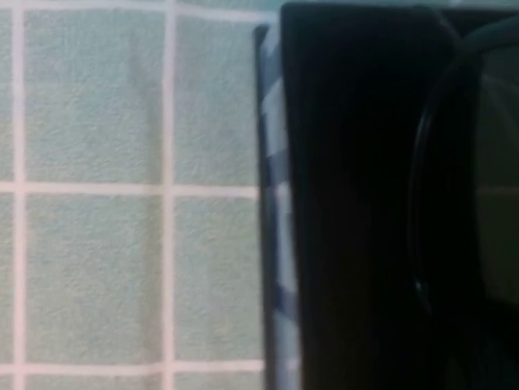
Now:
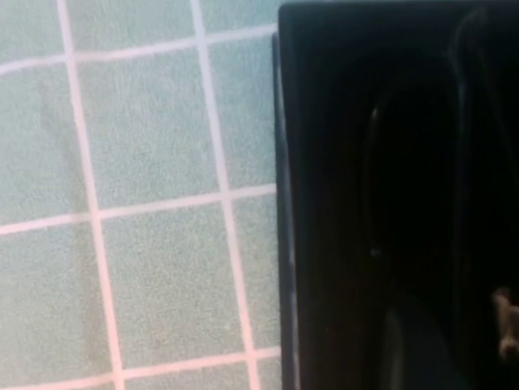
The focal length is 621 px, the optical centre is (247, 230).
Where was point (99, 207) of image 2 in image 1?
[174, 183]
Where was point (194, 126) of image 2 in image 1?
hidden
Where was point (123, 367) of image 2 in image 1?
[175, 359]
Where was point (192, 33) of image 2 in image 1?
hidden
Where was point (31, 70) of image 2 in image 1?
[121, 11]
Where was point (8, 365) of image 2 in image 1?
[47, 340]
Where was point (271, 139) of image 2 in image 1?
hidden
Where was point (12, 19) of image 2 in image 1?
out of view
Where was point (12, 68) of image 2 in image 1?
[99, 5]
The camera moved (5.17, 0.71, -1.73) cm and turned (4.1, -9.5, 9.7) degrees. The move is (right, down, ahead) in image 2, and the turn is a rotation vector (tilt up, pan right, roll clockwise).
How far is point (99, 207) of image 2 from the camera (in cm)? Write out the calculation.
Match in image 1: (174, 183)
Lens distortion: small
With the camera's turn undone = (174, 183) rotated by (-4.1, 9.5, -9.7) degrees = (274, 232)
Disparity in x = 274 - 99 = 175 px
Pixels from centre = 274 - 247 = 27 px
Depth = (focal length * move right - pixels from centre * move ahead) / disparity = (621 * 5.17 - 27 * (-1.73)) / 175 = (3210.57 - (-46.71)) / 175 = 3257.28 / 175 = 18.6 cm
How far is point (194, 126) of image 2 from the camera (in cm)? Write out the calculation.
Match in image 1: hidden, so can't triangulate
Depth: about 18.7 cm
